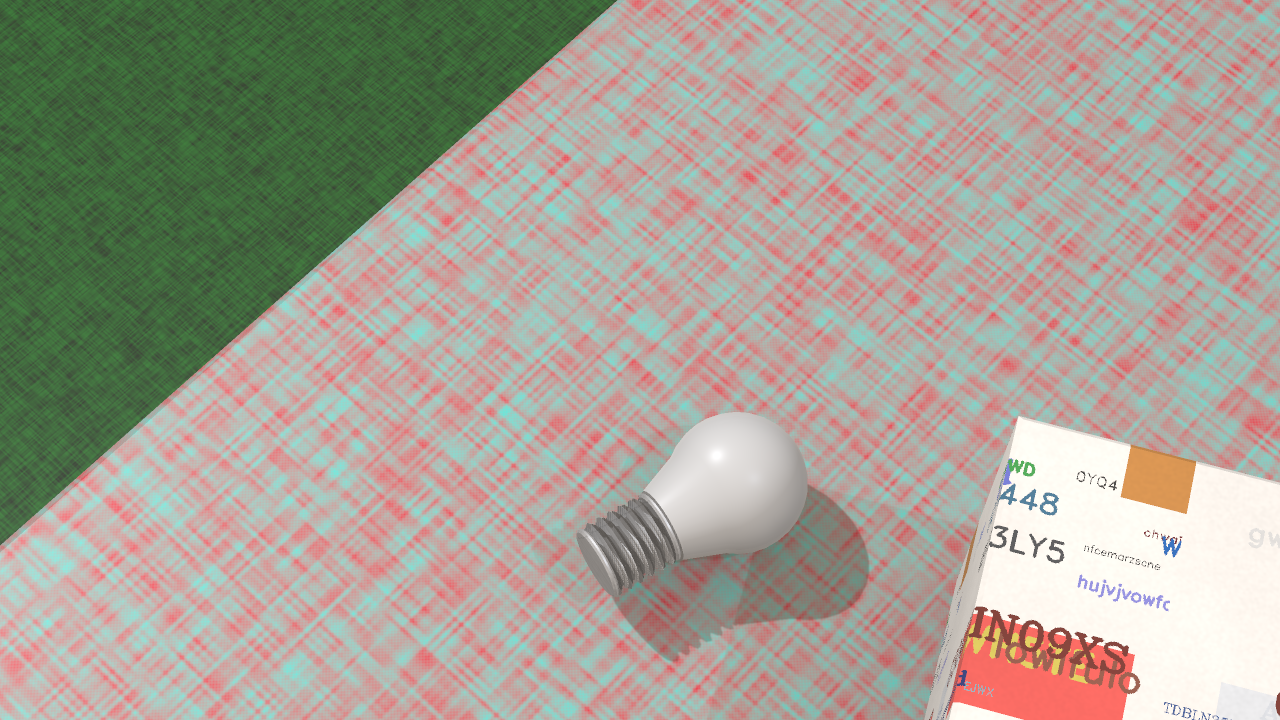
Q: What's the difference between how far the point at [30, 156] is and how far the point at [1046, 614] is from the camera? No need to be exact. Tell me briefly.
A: That's about 106 cm.
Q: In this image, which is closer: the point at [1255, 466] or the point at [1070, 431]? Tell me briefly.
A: Looks like the point at [1070, 431].
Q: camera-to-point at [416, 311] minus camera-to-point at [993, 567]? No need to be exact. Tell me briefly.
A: Around 10 cm deeper.
